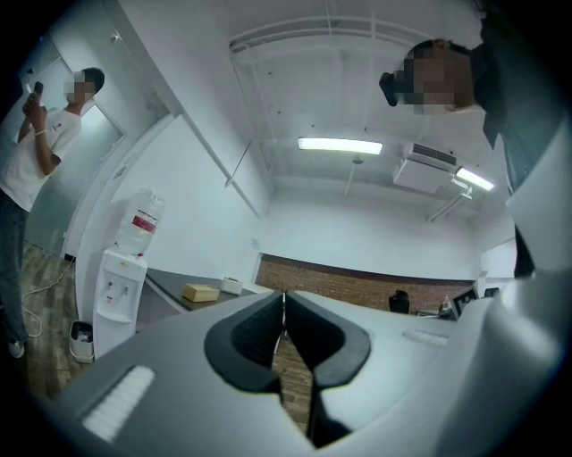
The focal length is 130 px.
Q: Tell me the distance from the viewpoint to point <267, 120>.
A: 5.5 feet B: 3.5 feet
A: A
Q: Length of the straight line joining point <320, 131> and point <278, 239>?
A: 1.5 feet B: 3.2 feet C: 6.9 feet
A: C
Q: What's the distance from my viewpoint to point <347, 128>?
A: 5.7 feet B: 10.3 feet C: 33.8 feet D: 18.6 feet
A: A
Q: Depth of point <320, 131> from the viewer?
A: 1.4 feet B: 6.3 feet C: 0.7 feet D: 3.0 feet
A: B
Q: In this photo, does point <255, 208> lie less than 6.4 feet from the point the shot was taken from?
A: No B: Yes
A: A
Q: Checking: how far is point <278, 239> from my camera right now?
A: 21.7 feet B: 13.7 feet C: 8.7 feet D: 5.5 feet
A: C
